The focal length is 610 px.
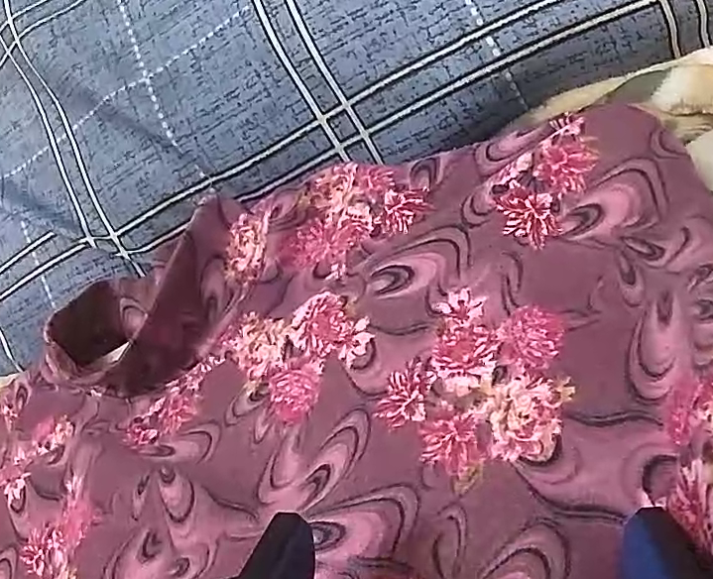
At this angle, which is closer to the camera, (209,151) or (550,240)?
(550,240)

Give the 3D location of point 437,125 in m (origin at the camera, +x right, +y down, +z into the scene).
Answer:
(0.033, -0.071, 0.256)

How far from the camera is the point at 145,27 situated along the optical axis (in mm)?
276

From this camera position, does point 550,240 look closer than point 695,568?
No

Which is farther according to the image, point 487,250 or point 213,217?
point 213,217

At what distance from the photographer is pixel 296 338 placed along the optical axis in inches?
8.14

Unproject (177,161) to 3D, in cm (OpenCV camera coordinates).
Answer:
(-9.3, -6.6, 29.8)

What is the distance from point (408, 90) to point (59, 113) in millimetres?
197

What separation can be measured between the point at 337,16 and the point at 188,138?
9.5cm

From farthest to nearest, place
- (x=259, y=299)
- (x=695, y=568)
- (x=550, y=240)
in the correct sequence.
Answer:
(x=259, y=299) → (x=550, y=240) → (x=695, y=568)

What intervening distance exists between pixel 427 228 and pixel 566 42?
0.107 metres

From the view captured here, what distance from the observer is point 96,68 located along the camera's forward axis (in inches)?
11.45

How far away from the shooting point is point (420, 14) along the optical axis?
243mm

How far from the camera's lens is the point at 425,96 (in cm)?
25.5

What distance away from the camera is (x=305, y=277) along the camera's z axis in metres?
0.235

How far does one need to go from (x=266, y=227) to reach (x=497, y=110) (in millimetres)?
109

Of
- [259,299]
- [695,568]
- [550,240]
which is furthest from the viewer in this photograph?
[259,299]

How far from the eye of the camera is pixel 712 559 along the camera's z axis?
3.15 inches

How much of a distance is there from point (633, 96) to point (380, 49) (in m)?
0.110

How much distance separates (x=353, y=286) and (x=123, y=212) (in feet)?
0.558

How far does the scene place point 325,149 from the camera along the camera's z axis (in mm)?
275

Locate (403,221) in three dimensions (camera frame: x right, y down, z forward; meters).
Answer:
(0.017, -0.025, 0.222)

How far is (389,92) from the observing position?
0.260m
